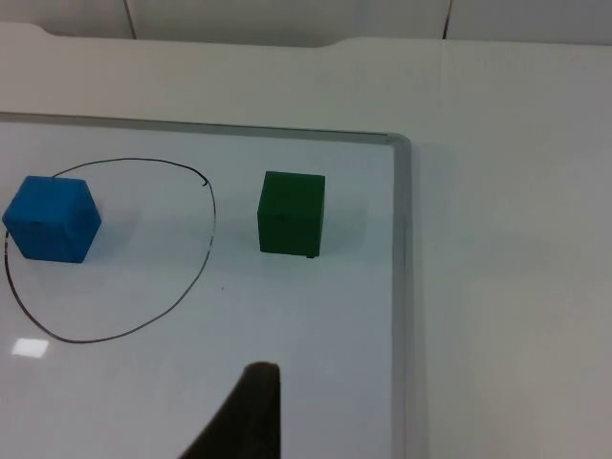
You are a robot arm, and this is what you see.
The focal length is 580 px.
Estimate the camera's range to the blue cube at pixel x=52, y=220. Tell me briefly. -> I'd say 44.4 centimetres.
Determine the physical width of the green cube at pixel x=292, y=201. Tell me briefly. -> I'd estimate 5.0 centimetres.
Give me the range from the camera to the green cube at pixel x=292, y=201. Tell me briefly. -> Roughly 45.7 centimetres.
